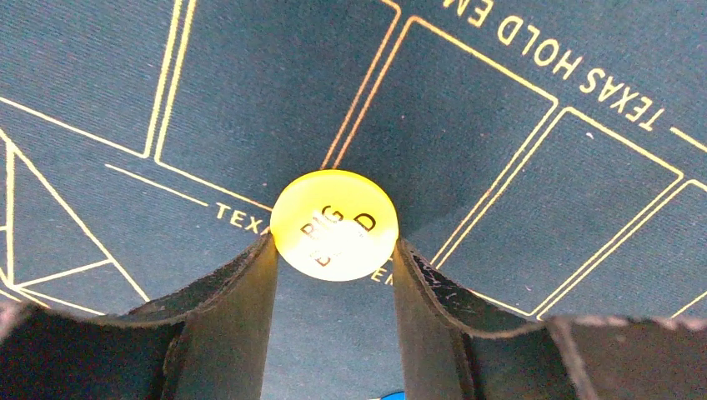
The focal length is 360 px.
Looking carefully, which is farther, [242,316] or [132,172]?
[132,172]

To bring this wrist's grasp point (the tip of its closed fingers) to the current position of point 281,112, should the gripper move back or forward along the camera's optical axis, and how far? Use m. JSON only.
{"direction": "back", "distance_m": 0.021}

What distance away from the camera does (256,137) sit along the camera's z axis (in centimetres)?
13.3

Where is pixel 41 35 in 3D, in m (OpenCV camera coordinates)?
(-0.102, -0.055, 0.117)

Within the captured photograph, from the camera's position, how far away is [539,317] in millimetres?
180

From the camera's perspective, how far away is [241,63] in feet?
0.394

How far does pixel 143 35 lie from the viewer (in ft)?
0.381

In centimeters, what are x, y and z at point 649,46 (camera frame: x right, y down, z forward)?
(9.5, -5.0, 11.4)

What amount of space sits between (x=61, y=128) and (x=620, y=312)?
0.259 meters

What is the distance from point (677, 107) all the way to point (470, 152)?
71 mm

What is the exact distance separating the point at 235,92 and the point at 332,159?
0.042m

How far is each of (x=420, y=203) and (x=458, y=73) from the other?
0.170 ft

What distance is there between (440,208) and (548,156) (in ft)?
0.146

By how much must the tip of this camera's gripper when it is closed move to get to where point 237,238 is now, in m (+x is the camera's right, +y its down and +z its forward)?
(-0.045, -0.001, 0.009)

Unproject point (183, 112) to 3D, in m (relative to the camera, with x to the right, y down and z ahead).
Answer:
(-0.061, -0.032, 0.129)

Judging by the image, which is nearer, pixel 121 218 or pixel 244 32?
pixel 244 32

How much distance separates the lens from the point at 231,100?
0.415 ft

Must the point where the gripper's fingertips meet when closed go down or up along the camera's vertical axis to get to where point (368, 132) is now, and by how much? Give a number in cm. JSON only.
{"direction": "up", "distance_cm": 4.3}

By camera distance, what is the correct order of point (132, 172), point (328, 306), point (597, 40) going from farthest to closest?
point (328, 306), point (132, 172), point (597, 40)

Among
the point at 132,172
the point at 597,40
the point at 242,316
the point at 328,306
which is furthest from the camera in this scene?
the point at 328,306

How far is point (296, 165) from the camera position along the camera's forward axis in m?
0.139

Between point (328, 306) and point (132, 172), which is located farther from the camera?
point (328, 306)

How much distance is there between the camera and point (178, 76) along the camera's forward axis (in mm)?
122

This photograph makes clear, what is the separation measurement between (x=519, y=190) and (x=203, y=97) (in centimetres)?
12.4

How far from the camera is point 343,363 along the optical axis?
0.202m

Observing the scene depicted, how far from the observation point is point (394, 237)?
0.145 metres

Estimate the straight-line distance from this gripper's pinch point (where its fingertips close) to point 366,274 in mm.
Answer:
18
